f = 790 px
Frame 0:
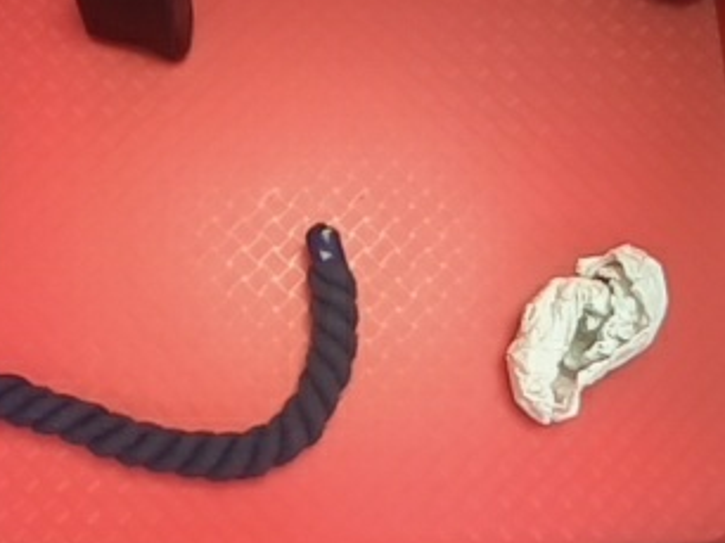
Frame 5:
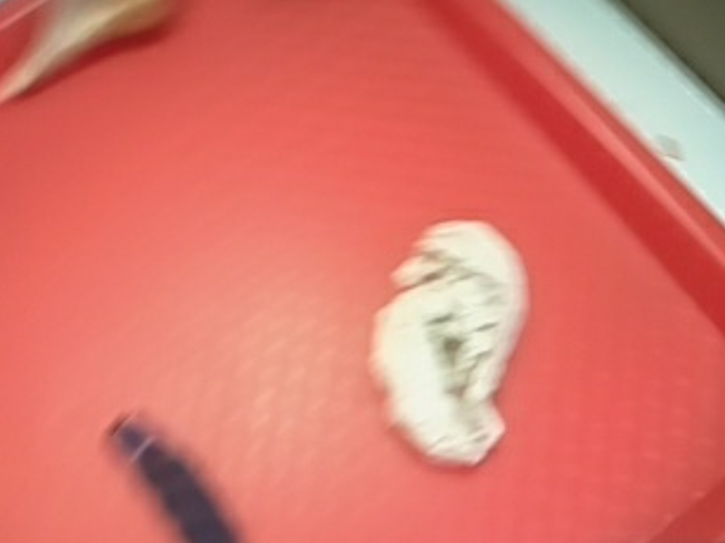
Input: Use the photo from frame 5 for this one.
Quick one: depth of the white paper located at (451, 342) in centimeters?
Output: ~24 cm
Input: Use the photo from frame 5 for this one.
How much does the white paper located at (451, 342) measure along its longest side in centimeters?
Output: ~8 cm
